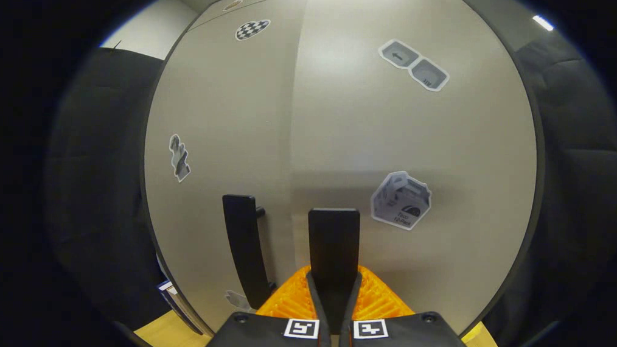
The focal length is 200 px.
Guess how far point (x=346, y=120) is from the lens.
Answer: The camera is 13.3 centimeters from point (x=346, y=120).
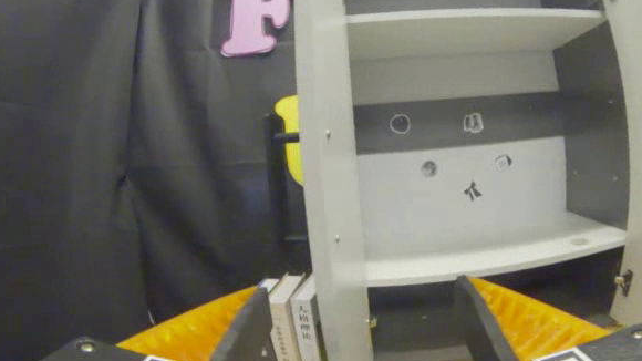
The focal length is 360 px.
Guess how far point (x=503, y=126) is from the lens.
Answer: The camera is 64.1 centimeters from point (x=503, y=126).
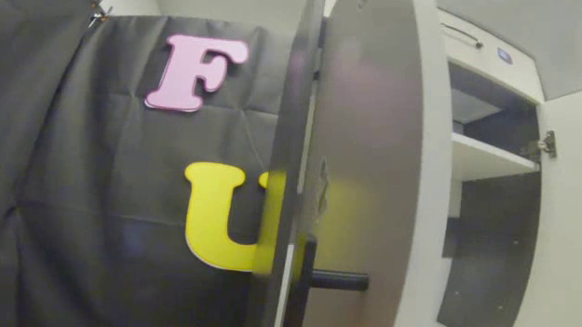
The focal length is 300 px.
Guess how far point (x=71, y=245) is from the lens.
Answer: The camera is 56.3 centimeters from point (x=71, y=245).
